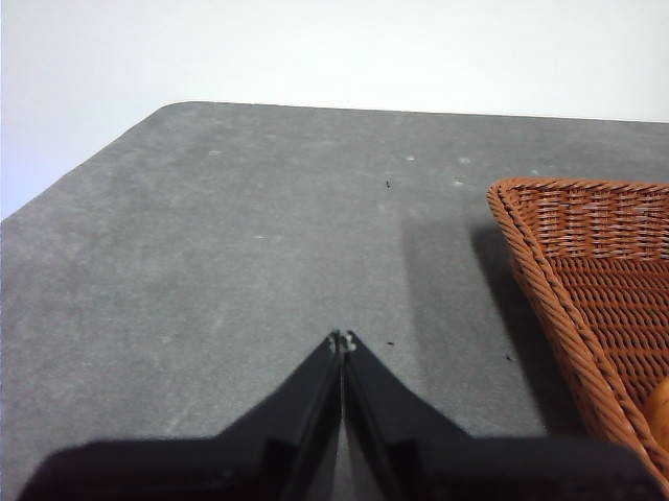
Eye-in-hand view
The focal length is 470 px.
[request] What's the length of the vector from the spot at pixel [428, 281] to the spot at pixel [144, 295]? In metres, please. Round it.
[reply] Approximately 0.20 m
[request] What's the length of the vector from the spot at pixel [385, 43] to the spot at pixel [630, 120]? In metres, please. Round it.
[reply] Approximately 0.40 m
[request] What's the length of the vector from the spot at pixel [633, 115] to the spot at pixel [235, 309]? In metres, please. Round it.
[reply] Approximately 0.71 m
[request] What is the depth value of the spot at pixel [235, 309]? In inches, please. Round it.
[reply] Approximately 13 in
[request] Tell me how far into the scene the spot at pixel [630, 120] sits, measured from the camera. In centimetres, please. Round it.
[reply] Approximately 74 cm
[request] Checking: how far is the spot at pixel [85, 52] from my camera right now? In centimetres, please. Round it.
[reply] Approximately 69 cm
